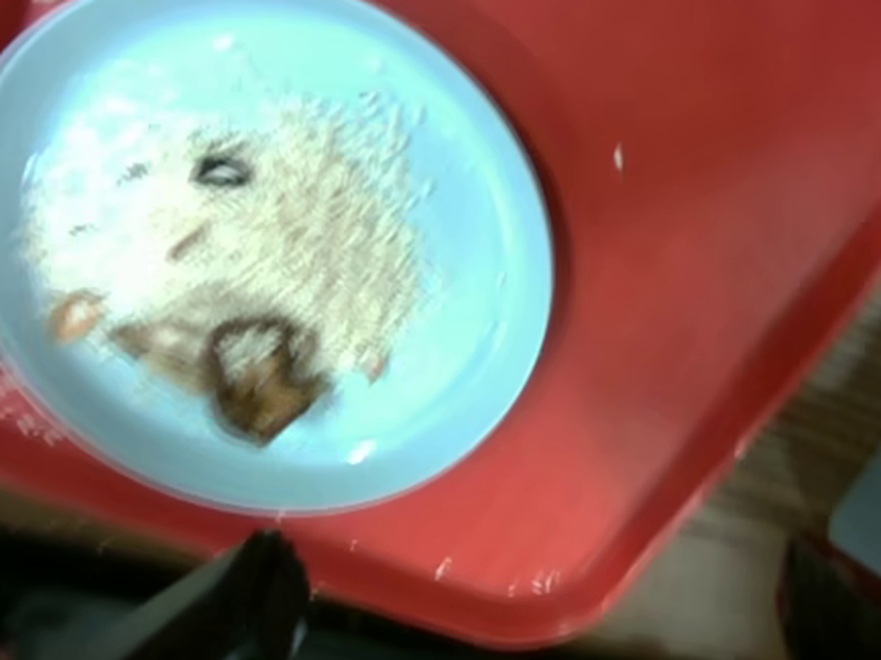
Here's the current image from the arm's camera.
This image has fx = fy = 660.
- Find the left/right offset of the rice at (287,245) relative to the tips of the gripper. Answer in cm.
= left by 8.6
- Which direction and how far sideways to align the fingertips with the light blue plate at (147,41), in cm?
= left by 11.4
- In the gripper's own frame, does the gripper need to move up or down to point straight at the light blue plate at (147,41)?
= up
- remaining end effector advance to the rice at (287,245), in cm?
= 14.3
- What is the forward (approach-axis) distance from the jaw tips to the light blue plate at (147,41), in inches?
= 5.4
